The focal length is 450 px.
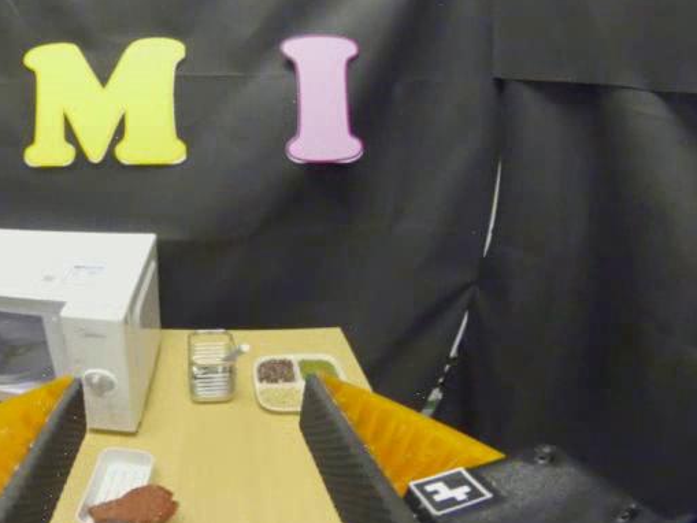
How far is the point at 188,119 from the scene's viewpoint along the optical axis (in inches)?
32.73

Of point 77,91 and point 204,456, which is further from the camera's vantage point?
point 77,91

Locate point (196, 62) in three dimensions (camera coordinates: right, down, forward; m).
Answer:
(-0.291, -0.474, 0.793)

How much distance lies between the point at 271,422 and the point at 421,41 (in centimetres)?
93.1

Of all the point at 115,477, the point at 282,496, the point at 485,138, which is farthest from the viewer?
the point at 485,138

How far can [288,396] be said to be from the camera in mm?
726

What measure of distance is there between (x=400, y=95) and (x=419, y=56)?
0.392ft

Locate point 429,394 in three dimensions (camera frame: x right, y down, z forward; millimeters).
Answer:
(288, 473, 1346)

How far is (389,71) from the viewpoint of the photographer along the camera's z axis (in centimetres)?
90.6

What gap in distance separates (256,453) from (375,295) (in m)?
0.598

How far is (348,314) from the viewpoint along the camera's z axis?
3.652 ft

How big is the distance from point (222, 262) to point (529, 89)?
84.4 centimetres

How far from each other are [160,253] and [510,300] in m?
0.854

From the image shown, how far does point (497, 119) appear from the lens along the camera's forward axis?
1.005m

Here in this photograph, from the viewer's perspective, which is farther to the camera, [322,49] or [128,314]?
[322,49]

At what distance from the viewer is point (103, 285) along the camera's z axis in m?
0.520

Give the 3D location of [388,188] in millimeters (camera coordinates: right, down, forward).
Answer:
(97, -185, 1009)

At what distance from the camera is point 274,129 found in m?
0.881

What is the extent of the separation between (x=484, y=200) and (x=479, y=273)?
8.68 inches

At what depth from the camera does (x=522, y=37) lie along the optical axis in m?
0.844

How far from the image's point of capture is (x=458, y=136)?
3.294ft

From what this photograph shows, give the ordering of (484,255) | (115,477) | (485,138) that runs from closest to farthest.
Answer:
1. (115,477)
2. (485,138)
3. (484,255)

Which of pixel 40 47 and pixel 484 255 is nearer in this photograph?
pixel 40 47
